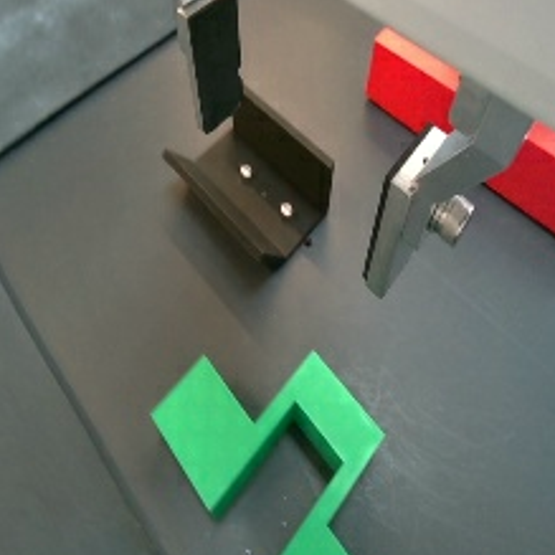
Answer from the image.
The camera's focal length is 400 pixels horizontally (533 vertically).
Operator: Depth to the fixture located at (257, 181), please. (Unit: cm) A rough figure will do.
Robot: 36 centimeters
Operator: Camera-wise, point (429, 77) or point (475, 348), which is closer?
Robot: Point (475, 348)
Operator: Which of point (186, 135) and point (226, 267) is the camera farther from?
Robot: Point (186, 135)
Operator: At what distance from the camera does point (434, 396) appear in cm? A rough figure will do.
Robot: 29 centimeters
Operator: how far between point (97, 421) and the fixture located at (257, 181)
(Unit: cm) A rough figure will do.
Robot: 20 centimeters
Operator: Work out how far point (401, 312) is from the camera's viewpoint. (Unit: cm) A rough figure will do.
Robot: 32 centimeters
